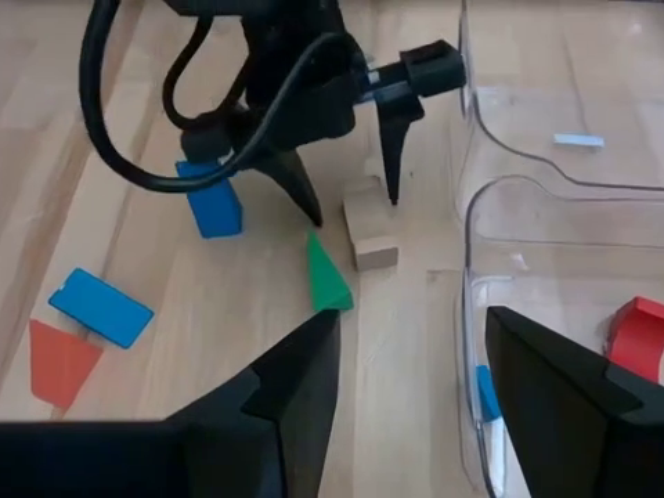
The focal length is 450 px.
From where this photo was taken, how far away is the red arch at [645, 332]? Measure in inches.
Its depth is about 10.3 inches.
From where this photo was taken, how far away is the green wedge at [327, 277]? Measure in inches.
Its depth is about 11.5 inches.
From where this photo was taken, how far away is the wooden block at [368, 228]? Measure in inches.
Its depth is about 12.4 inches.
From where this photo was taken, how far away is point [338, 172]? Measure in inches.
Its depth is about 14.3 inches.
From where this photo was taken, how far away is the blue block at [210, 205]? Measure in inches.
Its depth is about 12.8 inches.
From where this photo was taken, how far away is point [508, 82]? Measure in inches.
Its depth is about 15.3 inches.
